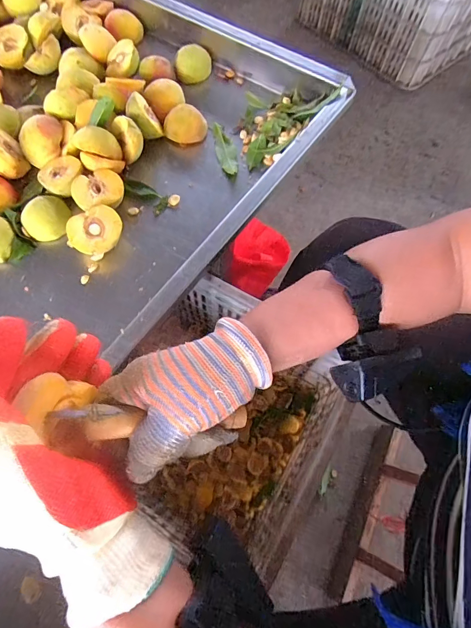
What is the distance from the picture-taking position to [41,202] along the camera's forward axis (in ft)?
1.38

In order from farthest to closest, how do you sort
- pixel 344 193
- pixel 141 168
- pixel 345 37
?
pixel 345 37 → pixel 344 193 → pixel 141 168

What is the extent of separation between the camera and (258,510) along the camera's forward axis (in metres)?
0.62

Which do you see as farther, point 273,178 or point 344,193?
point 344,193

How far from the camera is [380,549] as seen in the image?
629 millimetres

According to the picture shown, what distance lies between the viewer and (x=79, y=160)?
0.45 meters

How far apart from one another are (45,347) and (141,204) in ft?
0.92

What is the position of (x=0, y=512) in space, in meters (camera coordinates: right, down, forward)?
(-0.127, 0.107, 0.187)

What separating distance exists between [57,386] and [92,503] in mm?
76

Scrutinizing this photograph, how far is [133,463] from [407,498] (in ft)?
2.03

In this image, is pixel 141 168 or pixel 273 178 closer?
pixel 273 178

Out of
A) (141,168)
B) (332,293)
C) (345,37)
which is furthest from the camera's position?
(345,37)

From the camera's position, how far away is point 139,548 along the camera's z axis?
22.0 centimetres

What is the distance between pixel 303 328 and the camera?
0.876 feet

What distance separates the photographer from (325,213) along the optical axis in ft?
3.15

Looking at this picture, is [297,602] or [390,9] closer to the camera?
[297,602]

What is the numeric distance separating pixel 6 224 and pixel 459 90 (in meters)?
1.29

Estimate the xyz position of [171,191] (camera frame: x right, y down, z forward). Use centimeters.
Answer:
(-8.8, -16.5, 47.5)

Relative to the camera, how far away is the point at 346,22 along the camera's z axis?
1.17 metres

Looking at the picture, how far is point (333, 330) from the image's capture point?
27.9cm

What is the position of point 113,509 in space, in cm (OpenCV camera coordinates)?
(-7.5, 12.0, 21.8)

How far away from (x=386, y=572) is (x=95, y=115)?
0.82 metres

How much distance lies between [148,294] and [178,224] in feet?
0.34
